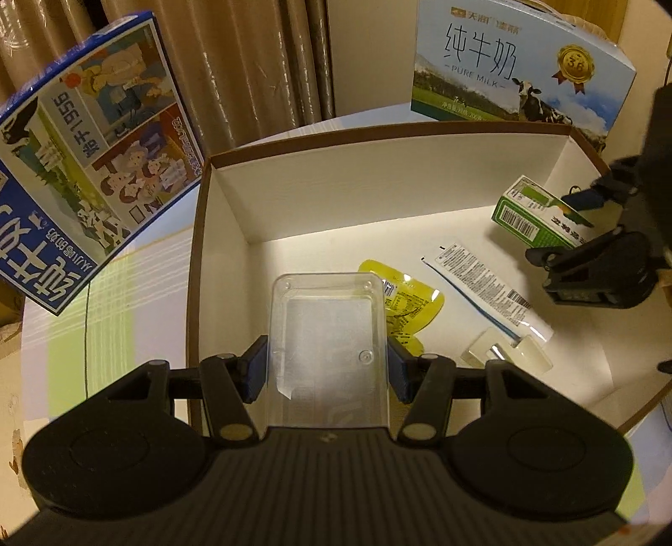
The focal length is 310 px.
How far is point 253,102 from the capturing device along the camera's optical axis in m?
1.212

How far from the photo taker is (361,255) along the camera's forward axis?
0.292m

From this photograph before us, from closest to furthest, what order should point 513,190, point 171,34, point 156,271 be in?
point 513,190, point 156,271, point 171,34

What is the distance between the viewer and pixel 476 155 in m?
0.241

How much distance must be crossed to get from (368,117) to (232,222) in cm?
26.7

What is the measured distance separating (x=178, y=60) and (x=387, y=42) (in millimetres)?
788

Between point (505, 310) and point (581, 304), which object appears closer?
point (581, 304)

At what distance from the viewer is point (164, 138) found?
0.923ft

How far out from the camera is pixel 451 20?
0.862 ft

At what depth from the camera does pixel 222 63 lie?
3.194ft

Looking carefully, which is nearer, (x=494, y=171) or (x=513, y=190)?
(x=513, y=190)

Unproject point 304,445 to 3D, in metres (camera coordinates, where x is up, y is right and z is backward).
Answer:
(-0.037, -0.005, -0.057)

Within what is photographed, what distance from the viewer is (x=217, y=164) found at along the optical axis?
216 millimetres

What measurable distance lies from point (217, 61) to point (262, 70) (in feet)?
0.613

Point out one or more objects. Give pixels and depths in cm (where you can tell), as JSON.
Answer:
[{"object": "long printed packet", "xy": [483, 290], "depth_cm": 25.2}, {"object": "worktop", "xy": [126, 294], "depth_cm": 28.8}, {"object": "clear plastic case", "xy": [326, 336]}, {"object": "yellow sachet", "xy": [410, 307], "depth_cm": 25.2}, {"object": "open white box", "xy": [420, 198], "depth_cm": 28.5}]

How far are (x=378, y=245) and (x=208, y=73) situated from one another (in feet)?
3.585

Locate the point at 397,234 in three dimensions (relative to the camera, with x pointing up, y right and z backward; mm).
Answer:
(32, 67, -301)

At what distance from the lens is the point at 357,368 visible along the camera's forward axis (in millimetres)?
131
